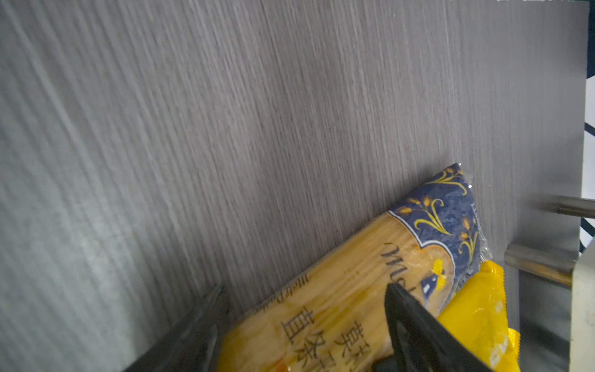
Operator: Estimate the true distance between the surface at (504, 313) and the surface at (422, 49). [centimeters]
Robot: About 21 cm.
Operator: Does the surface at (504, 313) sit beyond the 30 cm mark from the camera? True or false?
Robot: False.
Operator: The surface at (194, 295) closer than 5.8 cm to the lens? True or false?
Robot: False.
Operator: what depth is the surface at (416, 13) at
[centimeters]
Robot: About 14 cm.
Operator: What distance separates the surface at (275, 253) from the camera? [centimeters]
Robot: About 10 cm.
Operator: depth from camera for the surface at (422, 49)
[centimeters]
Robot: About 14 cm.
